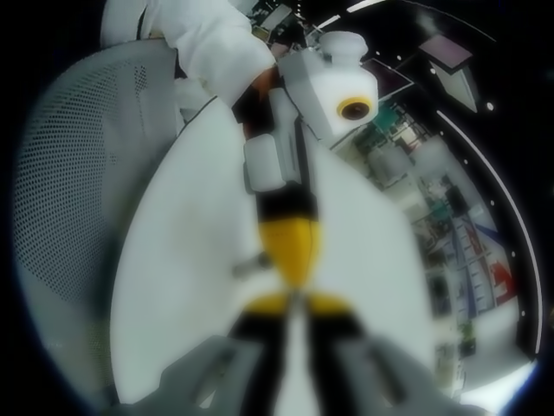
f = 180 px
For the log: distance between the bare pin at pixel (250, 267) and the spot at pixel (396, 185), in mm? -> ~3546 millimeters
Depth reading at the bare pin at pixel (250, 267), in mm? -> ~187 millimeters
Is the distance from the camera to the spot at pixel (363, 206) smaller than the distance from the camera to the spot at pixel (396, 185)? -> Yes
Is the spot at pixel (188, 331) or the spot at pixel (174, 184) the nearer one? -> The spot at pixel (188, 331)
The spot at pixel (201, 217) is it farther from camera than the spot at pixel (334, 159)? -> No
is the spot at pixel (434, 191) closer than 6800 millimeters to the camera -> Yes
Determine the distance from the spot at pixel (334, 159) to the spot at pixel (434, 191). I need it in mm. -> ~4298 millimeters
